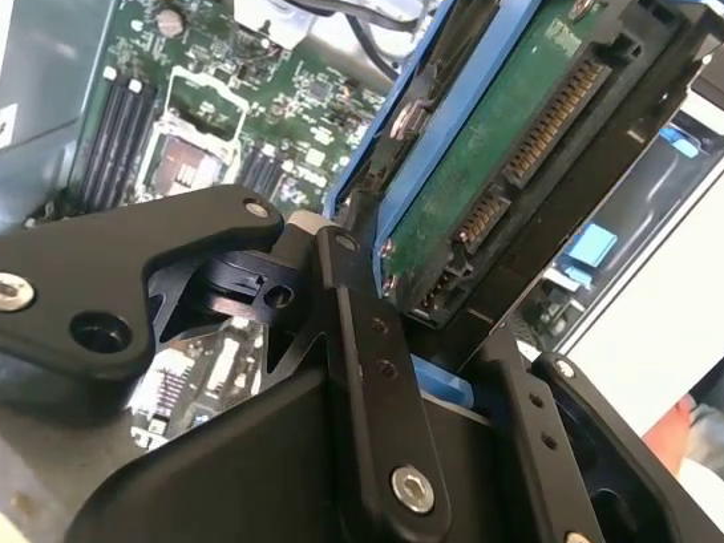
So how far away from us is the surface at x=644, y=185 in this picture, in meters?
0.369 m
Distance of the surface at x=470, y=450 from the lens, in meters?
0.089 m
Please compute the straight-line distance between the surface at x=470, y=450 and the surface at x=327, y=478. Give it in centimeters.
2.9 cm
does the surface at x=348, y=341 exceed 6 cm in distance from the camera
yes
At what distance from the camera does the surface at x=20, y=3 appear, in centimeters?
28.9 cm
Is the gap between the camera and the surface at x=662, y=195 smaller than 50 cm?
yes
